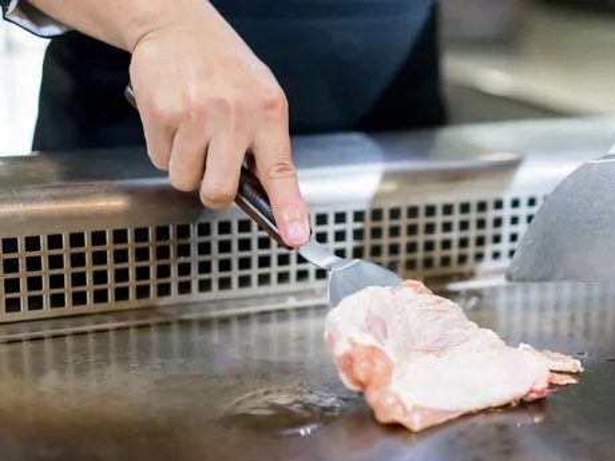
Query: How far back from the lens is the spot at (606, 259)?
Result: 90.2 cm.
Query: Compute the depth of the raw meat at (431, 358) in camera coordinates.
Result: 82.8 cm.
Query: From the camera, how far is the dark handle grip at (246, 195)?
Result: 84.8 cm.
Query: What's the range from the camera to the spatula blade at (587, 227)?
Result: 90.3 cm.
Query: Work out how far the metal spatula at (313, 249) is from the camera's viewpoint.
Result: 86.8 cm.
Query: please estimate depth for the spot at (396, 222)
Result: 98.6 cm.
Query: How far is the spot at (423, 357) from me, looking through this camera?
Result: 83.0 cm.
